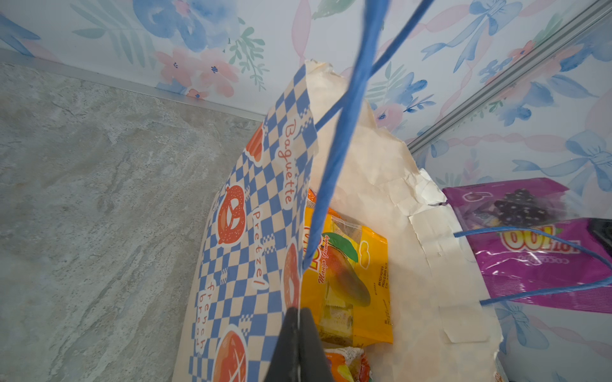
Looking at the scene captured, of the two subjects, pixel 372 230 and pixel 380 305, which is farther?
pixel 372 230

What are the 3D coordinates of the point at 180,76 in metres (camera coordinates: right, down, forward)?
(-0.237, -0.219, 0.418)

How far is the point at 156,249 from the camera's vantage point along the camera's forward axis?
29.8cm

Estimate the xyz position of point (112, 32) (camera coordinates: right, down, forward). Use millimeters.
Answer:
(-297, -241, 336)

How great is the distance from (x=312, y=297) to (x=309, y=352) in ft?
0.554

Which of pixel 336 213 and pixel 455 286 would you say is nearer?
pixel 455 286

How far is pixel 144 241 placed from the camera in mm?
294

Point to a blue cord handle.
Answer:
[490, 230]

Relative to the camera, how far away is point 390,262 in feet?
1.006

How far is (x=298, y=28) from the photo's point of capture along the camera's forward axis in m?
0.400

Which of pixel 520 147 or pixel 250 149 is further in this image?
pixel 520 147

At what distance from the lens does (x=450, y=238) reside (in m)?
0.266

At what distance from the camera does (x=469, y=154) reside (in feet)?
2.335

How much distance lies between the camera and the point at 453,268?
0.253m

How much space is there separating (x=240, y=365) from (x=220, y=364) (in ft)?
0.117

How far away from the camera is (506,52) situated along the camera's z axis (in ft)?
1.846

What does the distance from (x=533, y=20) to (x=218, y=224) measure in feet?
2.625

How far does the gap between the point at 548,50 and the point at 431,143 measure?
1.115 ft
